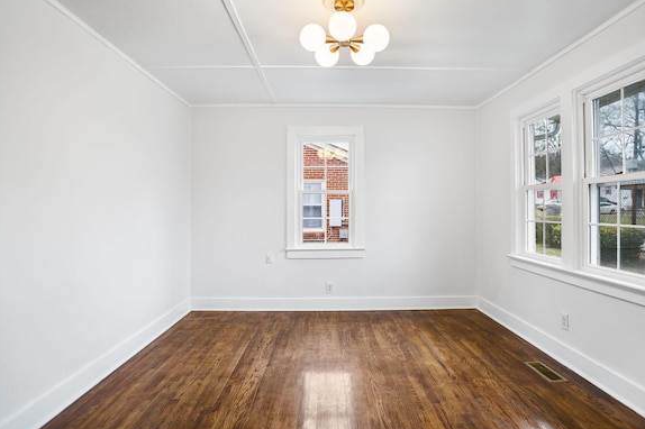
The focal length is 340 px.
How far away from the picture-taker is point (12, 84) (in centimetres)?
185

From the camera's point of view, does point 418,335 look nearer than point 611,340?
No

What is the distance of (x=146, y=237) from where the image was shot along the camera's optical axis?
323cm

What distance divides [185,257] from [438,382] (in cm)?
303

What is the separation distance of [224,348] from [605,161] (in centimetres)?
340

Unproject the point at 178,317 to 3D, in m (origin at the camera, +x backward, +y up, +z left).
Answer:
(-3.85, -1.14, 1.60)

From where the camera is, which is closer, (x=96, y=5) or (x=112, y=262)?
(x=96, y=5)

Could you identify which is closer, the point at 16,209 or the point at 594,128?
the point at 16,209

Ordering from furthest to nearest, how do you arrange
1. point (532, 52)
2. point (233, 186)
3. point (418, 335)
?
point (233, 186) > point (418, 335) > point (532, 52)

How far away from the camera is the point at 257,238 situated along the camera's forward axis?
419 cm

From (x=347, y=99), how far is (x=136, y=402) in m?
3.38

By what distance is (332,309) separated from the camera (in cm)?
417

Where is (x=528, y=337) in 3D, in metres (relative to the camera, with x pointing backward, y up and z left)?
(-3.13, -1.14, -1.92)

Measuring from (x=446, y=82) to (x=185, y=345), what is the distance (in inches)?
140

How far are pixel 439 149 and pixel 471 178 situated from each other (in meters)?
0.53

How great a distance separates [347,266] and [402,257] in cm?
69

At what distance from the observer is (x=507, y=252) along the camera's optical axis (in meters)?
3.57

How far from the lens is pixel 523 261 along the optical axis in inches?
128

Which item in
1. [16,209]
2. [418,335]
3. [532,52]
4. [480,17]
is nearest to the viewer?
[16,209]

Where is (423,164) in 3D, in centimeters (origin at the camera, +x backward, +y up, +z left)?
(-420, 62, -126)

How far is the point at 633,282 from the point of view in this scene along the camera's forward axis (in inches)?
85.7

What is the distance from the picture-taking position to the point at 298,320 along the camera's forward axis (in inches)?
149

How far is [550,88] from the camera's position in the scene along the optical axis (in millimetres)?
2849
